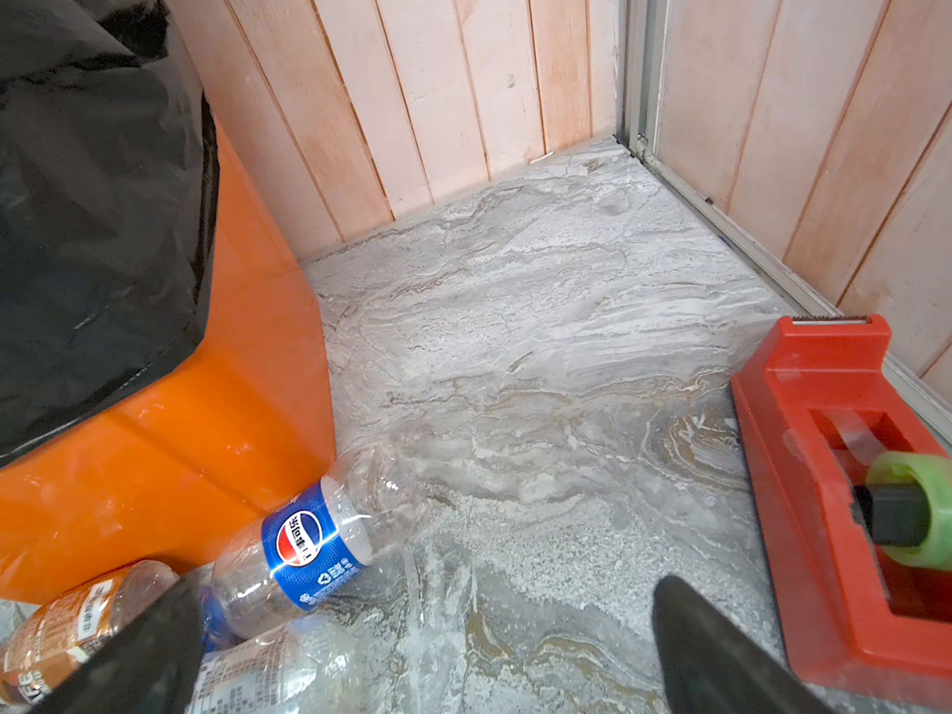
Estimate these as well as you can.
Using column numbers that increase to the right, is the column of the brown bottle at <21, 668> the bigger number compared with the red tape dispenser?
No.

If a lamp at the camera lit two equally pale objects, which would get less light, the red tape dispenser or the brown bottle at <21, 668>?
The brown bottle.

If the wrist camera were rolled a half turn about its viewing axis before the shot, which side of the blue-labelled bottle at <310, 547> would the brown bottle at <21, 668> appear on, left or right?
Right.

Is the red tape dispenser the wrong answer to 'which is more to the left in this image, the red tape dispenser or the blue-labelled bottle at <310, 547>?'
Yes.

